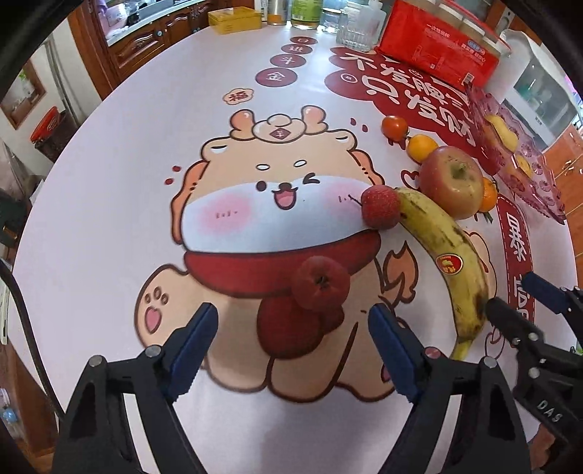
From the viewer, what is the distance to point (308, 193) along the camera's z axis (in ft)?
0.564

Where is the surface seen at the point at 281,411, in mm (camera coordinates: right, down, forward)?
(-5, 108, 119)

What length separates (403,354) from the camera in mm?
70

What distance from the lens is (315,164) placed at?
0.183 meters

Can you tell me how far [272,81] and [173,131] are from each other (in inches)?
5.46

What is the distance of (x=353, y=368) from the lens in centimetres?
13.1

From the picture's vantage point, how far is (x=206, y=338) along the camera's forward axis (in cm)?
9.4

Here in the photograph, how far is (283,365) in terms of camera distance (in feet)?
0.426

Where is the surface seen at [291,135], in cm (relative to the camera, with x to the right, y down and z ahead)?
(0.1, -10.5, 19.3)

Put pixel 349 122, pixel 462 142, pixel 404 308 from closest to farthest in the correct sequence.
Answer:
pixel 404 308
pixel 349 122
pixel 462 142

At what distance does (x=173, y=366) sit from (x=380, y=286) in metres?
0.139

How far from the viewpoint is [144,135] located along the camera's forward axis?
188 millimetres

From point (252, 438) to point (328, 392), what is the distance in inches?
2.51

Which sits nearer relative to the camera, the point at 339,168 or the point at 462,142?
the point at 339,168

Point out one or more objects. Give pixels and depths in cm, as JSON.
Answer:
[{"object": "table", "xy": [109, 182], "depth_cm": 16.6}]

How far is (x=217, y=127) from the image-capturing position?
0.632ft

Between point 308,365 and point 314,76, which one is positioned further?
point 314,76

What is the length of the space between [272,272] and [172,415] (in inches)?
4.42
